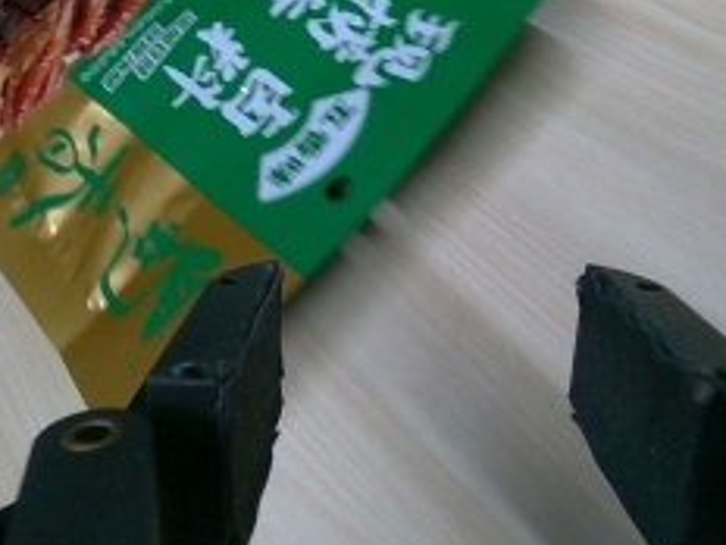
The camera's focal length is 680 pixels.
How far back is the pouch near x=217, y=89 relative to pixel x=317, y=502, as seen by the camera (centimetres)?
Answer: 5.1
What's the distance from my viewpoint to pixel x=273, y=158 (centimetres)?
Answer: 18.6
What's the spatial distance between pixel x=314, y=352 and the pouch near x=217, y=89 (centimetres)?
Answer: 9.0
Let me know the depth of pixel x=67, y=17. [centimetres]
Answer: 24.1
